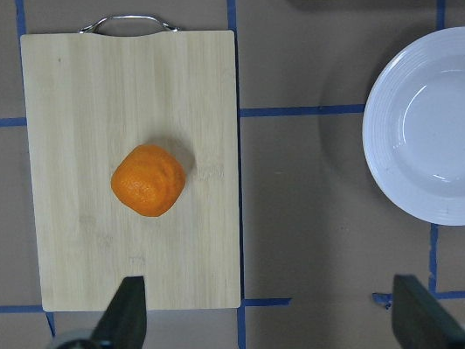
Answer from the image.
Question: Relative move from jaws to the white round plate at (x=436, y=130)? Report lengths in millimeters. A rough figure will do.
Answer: Right: 220 mm, up: 36 mm, forward: 309 mm

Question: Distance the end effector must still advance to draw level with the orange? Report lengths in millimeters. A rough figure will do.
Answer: 248 mm

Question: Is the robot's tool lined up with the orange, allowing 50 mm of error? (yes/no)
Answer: No

